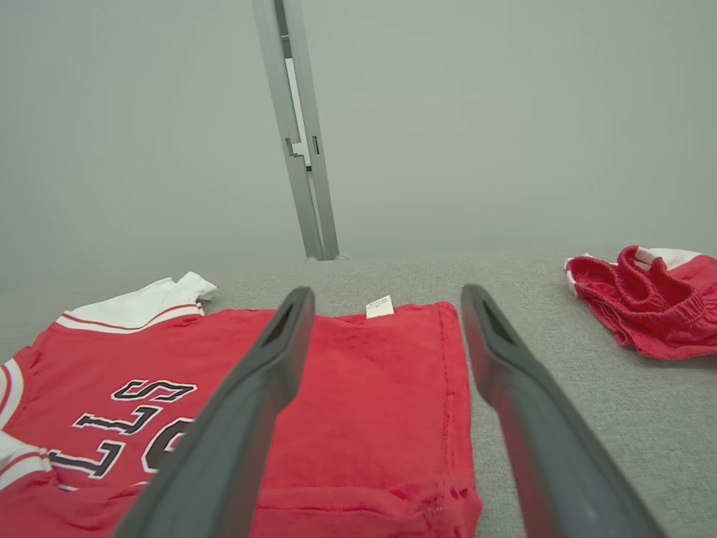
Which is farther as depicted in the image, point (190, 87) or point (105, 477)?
point (190, 87)

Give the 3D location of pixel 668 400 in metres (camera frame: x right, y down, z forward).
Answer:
(0.216, 0.092, 0.243)

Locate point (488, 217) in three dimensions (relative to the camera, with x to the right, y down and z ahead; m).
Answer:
(0.277, -0.109, 0.775)

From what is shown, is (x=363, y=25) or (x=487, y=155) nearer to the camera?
(x=363, y=25)

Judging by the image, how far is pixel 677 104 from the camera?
639mm

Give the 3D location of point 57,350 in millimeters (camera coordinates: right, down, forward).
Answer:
(-298, 80, 368)

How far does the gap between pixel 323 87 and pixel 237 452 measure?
2.427 feet

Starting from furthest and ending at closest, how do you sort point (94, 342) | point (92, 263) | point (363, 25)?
point (92, 263) > point (363, 25) > point (94, 342)

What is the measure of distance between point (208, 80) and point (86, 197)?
41.8cm

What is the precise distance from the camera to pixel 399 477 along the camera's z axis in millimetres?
212

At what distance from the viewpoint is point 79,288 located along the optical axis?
54.0cm

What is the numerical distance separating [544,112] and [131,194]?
88.9 cm

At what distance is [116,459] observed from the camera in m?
0.256

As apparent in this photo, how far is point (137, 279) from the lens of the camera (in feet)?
1.792

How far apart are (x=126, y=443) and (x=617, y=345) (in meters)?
0.387

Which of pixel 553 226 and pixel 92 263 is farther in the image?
pixel 92 263

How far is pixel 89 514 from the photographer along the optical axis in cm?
21.9

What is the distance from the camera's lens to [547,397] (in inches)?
2.71

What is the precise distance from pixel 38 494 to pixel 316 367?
0.193m

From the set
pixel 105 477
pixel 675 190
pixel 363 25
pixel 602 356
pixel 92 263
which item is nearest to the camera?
pixel 105 477

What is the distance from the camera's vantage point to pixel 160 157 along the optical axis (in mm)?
797

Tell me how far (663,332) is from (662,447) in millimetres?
96

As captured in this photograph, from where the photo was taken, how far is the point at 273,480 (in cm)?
22.8
